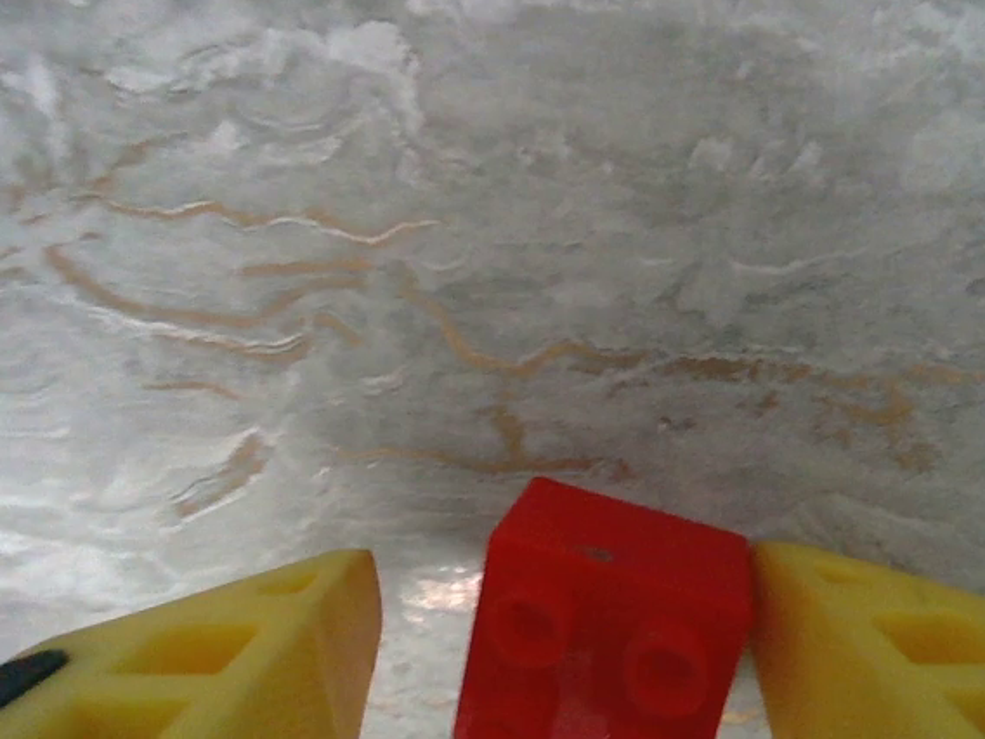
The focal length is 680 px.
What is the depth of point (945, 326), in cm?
8.3
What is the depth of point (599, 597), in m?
0.077
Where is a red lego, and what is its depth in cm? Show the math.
Location: (614, 618)
Edges: (479, 604), (741, 653)
Apparent size = sqrt((741 - 479)^2 + (653 - 604)^2) = 267 px
Actual size: about 3.0 cm
Distance from the camera = focal length * actual size / apparent size = 680 * 3.0 / 267 = 7.6 cm
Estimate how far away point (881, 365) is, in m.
0.086
